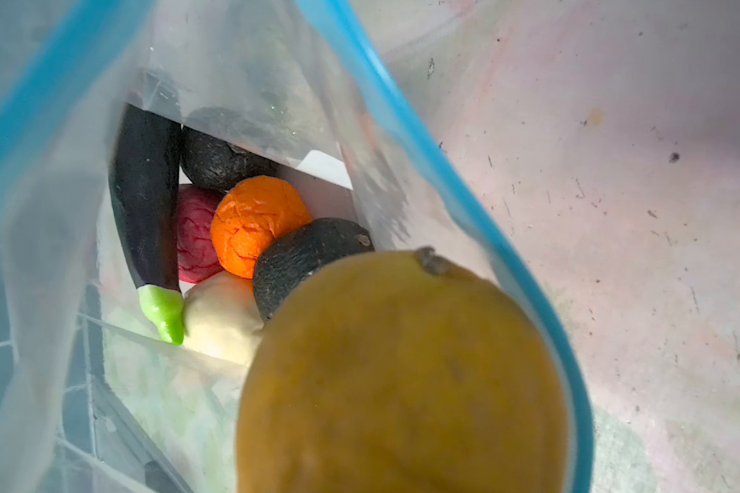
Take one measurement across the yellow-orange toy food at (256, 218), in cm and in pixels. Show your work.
Physical span ~ 5.9 cm
Endpoints: (218, 255), (292, 186)
Span in pixels = sqrt((292 - 218)**2 + (255 - 186)**2) = 101 px
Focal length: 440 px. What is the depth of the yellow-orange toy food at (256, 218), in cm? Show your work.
Depth = focal length * physical span / span in pixels = 440 * 5.9 / 101 = 25.7 cm
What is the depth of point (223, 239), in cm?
26.1
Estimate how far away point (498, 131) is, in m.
0.202
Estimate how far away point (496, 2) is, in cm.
19.4
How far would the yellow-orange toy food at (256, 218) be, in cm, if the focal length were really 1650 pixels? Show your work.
Depth = focal length * physical span / span in pixels = 1650 * 5.9 / 101 = 96.4 cm
